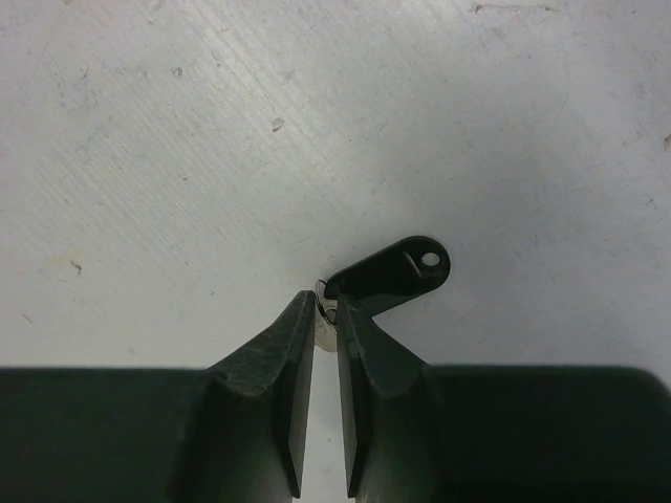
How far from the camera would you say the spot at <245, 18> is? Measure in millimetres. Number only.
126
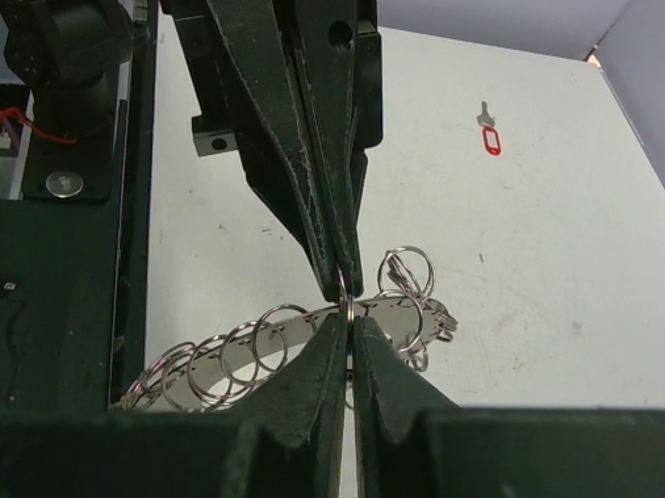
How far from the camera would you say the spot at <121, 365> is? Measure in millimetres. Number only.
414
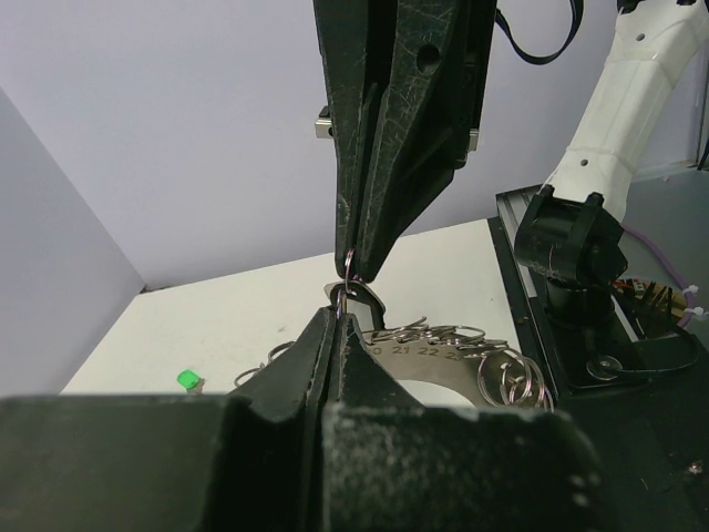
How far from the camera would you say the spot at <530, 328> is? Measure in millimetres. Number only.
492
